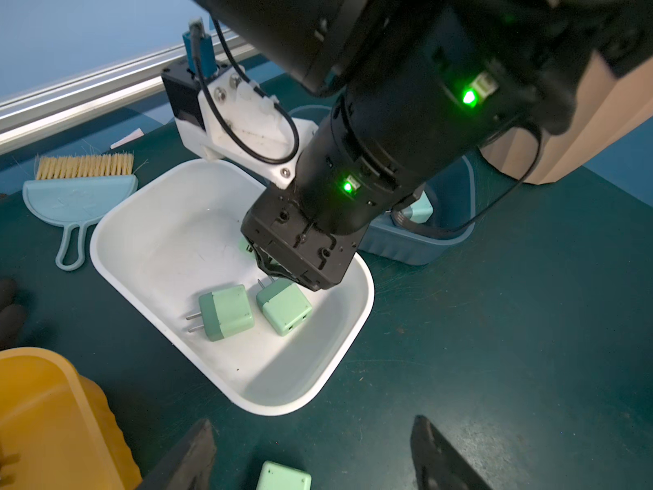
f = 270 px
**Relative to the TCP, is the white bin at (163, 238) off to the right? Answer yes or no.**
No.

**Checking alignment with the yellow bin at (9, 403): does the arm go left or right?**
Left.

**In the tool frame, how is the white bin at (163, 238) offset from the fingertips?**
Left 16.5cm, down 2.7cm, forward 21.9cm.

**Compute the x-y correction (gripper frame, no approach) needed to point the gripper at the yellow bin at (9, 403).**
Left 24.2cm, down 10.4cm.

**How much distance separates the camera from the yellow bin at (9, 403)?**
~21.7cm.

